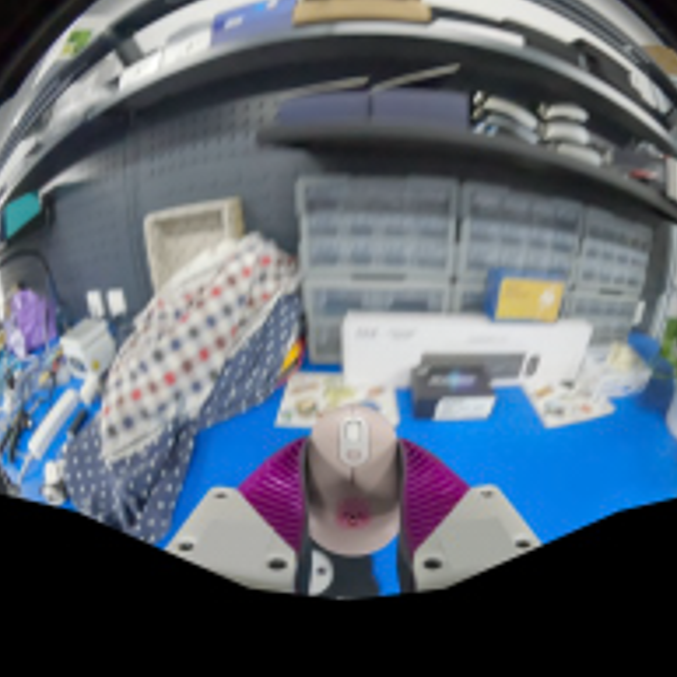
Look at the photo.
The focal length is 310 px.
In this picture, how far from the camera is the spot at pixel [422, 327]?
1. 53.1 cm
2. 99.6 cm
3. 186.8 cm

1

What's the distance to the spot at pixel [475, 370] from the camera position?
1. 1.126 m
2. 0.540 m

2

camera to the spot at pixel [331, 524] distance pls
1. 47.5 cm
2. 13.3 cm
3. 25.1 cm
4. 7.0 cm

2

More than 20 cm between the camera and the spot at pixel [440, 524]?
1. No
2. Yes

1

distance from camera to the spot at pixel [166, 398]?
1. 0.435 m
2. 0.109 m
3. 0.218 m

1

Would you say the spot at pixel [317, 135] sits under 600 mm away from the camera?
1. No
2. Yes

2

